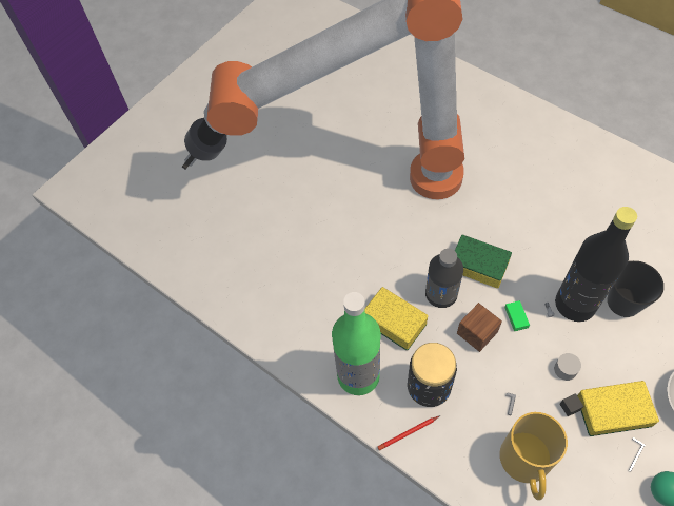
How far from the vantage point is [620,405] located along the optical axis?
1.161 meters

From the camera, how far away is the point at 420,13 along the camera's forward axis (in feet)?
3.330

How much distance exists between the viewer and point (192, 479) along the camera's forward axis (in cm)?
178.9

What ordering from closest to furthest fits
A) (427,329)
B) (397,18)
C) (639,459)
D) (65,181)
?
(397,18), (639,459), (427,329), (65,181)

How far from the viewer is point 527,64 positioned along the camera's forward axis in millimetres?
2443

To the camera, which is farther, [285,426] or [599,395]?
[285,426]

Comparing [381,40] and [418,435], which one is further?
[418,435]

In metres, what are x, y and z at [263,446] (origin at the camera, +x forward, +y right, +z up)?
(1.822, -0.192, -0.506)

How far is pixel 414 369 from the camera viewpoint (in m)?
1.121

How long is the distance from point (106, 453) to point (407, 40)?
1300 mm

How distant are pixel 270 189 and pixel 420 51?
1.565ft

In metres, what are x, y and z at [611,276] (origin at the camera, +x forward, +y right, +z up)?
(1.122, 0.442, -0.038)

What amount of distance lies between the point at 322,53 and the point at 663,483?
0.852m

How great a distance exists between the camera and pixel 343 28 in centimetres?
106.6

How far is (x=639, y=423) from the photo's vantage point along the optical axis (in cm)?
114.5

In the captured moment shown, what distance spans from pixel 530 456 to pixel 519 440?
31mm

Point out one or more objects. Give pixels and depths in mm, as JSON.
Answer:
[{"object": "cup", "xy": [635, 289], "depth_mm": 1286}, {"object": "pen", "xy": [407, 433], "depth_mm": 1179}, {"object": "sponge", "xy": [396, 317], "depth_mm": 1251}, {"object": "mug", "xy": [535, 447], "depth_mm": 1162}]

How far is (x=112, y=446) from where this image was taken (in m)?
1.841
